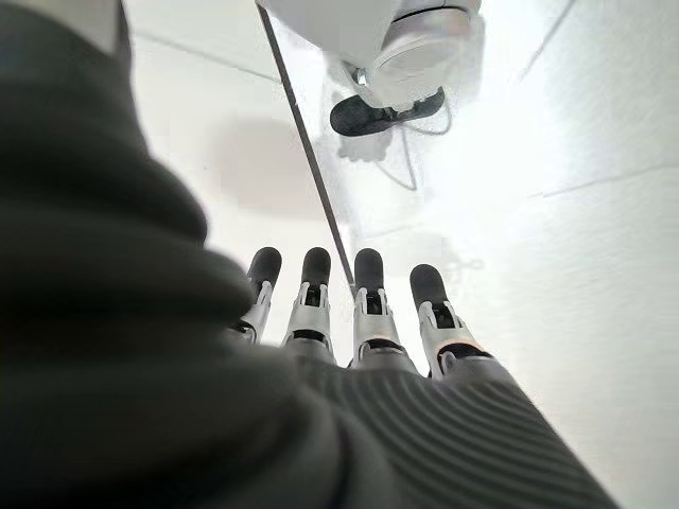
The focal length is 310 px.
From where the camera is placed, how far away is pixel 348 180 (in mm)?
632

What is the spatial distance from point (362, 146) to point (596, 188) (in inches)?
15.23

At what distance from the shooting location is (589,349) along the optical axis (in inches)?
22.71

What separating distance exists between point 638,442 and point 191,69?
98.0 cm

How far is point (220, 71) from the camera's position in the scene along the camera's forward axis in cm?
36.7

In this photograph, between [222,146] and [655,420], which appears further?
[655,420]

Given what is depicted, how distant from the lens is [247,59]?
42.3cm

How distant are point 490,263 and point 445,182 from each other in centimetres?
17.7

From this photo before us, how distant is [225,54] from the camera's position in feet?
1.25

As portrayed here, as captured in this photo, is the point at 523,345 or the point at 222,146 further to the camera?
the point at 523,345

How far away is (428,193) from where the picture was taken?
1.947 ft

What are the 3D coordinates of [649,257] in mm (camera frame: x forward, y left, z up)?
(498, -546, 1)

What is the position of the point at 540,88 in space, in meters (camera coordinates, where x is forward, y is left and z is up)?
(0.484, -0.354, 0.262)

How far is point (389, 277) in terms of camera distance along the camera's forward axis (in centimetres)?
67.5

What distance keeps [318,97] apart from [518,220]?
0.43m

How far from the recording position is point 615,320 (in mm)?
545

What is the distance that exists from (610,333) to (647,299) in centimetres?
8.2

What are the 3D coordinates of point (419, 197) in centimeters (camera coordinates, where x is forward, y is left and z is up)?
(60.0, -20.5, 11.4)

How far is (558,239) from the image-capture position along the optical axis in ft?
1.78

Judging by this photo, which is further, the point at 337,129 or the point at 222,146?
the point at 337,129

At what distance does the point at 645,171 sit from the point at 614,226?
0.09 meters
